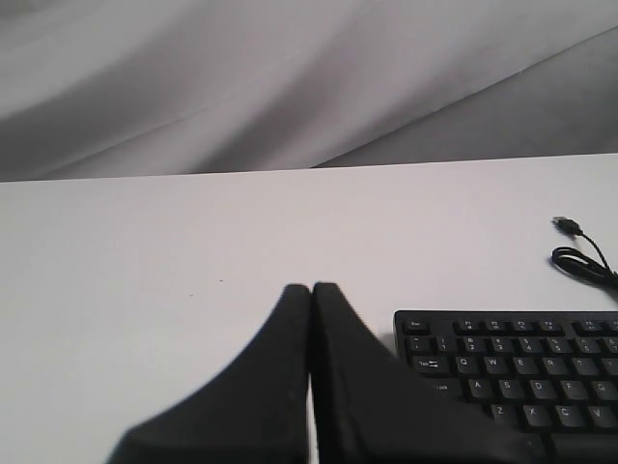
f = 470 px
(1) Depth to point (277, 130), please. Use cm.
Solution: 78.8 cm or so.
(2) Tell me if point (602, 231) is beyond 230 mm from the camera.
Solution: Yes
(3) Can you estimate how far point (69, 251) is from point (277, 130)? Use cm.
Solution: It's about 39.1 cm.
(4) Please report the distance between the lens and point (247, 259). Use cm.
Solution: Approximately 48.0 cm.
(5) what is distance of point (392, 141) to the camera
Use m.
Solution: Roughly 0.830 m.
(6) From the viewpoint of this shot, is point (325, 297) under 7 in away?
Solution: Yes
